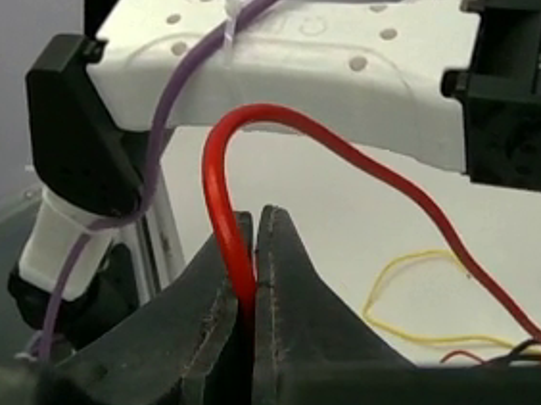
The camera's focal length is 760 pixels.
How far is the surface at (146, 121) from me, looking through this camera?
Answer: 37.6 cm
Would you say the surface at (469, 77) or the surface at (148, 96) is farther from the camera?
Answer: the surface at (148, 96)
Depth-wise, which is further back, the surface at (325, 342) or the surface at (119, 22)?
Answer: the surface at (119, 22)
